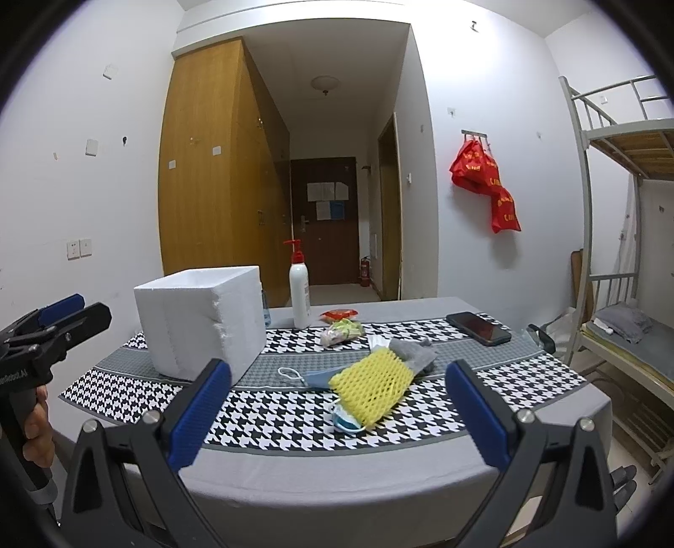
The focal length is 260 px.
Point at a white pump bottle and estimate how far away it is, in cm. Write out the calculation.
Location: (300, 295)
Endpoints: (294, 239), (304, 328)
Size in the image = sqrt((304 - 294)^2 + (328 - 239)^2) = 90 px
Actual size ≈ 20.0 cm
Depth = focal length * actual size / size in the image = 260 * 20.0 / 90 = 57.8 cm
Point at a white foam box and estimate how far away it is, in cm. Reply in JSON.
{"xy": [202, 325], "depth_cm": 32.9}
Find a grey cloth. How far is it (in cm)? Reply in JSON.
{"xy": [415, 354], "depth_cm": 37.8}
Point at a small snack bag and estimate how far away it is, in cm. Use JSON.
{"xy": [341, 331], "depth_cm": 49.5}
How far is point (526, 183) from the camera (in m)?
1.359
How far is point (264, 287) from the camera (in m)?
2.294
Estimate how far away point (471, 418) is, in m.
0.080
